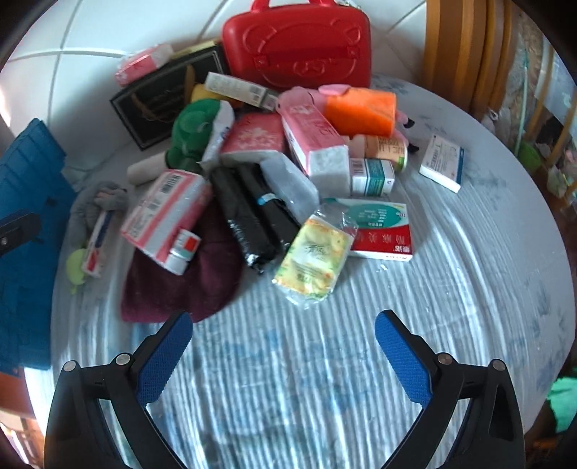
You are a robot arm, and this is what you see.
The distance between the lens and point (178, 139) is 294 mm.
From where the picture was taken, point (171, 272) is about 247 mm away.
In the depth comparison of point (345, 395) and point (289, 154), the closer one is point (345, 395).
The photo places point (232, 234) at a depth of 252 mm.
